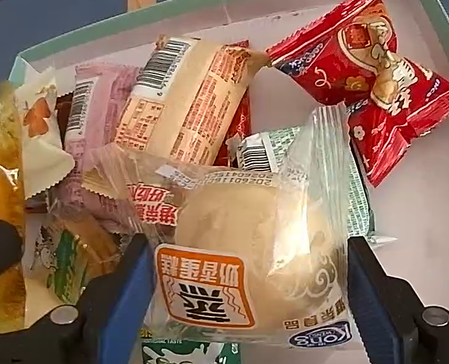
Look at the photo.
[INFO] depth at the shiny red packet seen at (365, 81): 155 mm
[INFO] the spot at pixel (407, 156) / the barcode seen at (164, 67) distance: 131 mm
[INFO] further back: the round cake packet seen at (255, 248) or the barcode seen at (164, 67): the barcode
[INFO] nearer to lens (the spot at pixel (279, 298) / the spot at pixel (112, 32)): the spot at pixel (279, 298)
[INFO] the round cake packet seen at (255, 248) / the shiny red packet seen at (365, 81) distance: 99 mm
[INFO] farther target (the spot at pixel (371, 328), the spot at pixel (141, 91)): the spot at pixel (141, 91)
